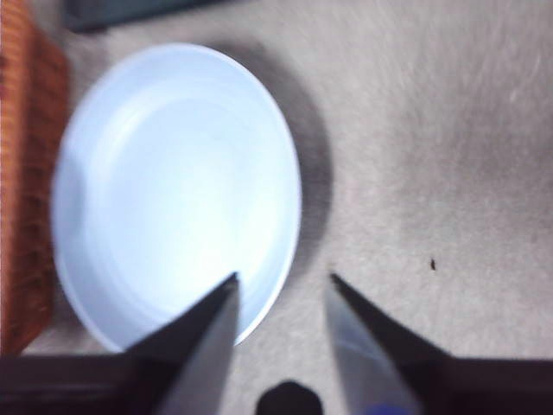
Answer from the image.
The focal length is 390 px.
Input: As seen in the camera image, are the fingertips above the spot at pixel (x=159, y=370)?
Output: Yes
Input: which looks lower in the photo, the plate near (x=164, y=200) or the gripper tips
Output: The gripper tips
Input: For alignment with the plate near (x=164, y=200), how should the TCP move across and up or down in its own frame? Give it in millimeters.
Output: Left by 82 millimeters, then down by 21 millimeters
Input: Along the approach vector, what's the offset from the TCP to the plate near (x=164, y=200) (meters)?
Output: 0.147 meters
